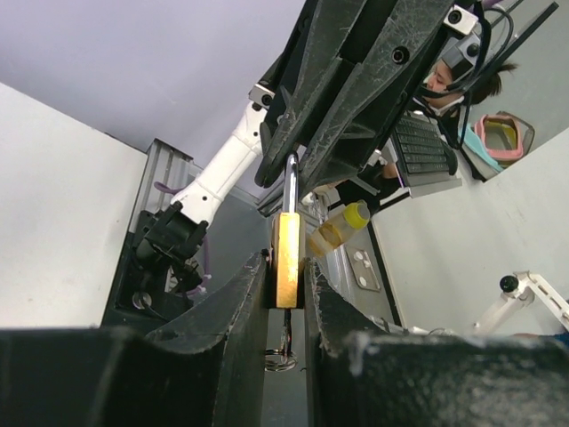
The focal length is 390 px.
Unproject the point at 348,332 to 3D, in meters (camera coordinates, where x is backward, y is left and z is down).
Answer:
(-0.076, -0.013, 0.024)

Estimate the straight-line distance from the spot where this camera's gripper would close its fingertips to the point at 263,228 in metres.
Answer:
0.776

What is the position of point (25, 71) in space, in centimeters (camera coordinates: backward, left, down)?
(-72.2, 47.5, -26.0)

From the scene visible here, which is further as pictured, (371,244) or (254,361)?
(371,244)

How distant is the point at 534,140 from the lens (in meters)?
2.326

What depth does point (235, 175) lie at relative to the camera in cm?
56.5

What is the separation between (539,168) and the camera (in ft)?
7.338

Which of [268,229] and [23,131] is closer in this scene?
[23,131]

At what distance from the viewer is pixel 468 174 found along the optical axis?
2.605 meters

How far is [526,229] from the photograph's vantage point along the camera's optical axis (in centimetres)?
215.9

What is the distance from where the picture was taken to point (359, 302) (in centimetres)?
239.5

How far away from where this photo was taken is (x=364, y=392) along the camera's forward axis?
0.030m

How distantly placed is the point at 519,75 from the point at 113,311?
2.875m

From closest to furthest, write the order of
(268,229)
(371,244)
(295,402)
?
(295,402)
(268,229)
(371,244)

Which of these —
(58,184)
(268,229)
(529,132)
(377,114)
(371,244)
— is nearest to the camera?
(377,114)

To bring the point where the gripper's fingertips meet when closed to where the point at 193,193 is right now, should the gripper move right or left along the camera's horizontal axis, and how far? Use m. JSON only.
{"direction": "left", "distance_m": 0.131}

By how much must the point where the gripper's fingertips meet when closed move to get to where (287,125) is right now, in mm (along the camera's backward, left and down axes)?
(9, 0, -51)

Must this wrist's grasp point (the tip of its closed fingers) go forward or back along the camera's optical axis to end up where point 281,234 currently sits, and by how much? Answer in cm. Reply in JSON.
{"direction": "back", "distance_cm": 1.9}

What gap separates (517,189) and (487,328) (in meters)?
1.685

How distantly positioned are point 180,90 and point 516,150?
92.94 inches

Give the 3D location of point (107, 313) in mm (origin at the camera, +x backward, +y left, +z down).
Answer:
(-561, 256, 144)

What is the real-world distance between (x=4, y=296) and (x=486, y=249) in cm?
241.1

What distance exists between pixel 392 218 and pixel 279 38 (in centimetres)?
247.1

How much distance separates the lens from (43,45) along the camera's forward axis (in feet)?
2.275

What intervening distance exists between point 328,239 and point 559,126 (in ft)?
6.733

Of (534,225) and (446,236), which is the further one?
(446,236)

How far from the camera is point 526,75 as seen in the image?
247.1 cm
